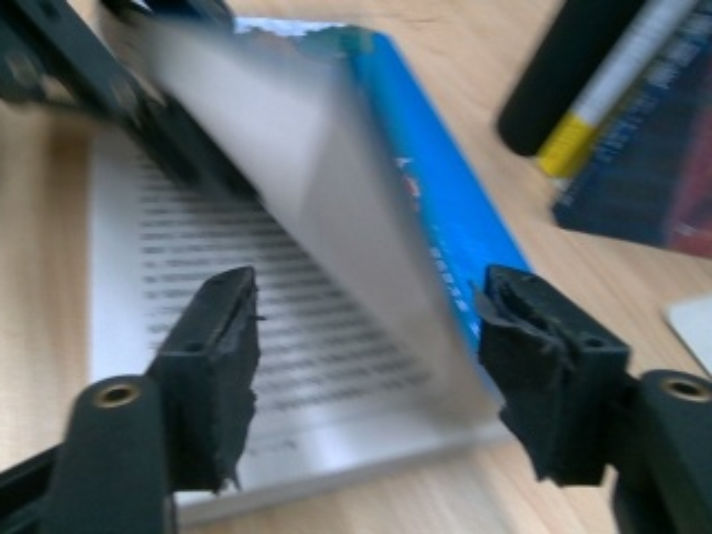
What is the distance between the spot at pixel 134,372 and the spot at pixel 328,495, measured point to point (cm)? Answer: about 7.8 cm
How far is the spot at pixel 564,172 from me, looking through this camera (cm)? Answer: about 29.3 cm
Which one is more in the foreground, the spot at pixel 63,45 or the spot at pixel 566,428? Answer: the spot at pixel 566,428
